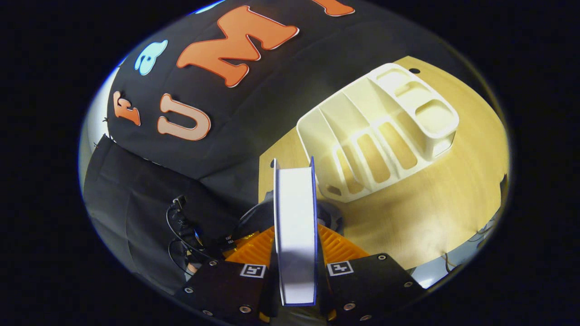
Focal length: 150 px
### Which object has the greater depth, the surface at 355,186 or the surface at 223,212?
The surface at 223,212.

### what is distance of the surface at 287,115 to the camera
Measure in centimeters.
~63.1 centimetres.

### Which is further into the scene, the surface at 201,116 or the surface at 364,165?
The surface at 201,116.

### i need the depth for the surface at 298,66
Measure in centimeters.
~39.9 centimetres.

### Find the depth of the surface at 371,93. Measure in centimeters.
~29.4 centimetres.

